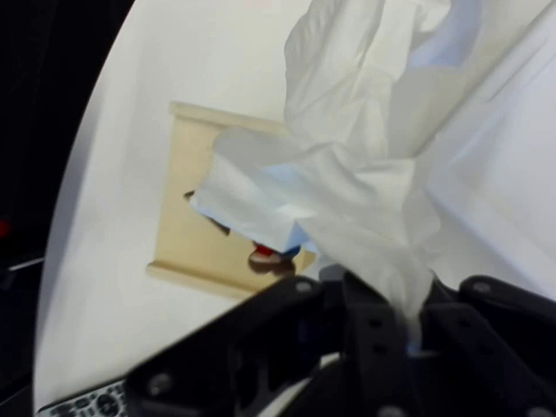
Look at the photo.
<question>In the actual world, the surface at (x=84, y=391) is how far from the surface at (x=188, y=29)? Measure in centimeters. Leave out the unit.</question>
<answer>44.7</answer>
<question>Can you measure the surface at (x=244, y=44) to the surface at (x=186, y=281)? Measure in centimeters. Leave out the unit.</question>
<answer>25.5</answer>
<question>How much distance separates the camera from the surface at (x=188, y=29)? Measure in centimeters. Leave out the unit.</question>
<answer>45.3</answer>
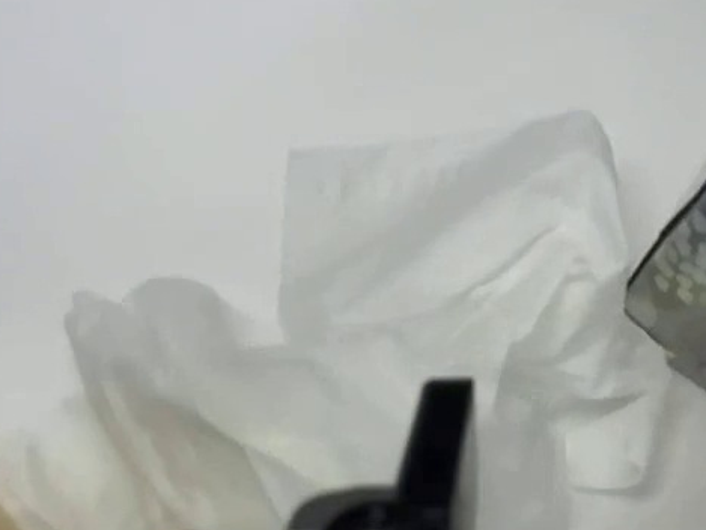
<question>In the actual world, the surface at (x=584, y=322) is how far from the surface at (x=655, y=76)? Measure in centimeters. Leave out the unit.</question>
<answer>9.5</answer>
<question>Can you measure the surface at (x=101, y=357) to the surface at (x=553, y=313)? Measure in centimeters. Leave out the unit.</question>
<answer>10.8</answer>
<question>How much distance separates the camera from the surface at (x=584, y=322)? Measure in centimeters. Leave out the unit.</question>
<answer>28.0</answer>
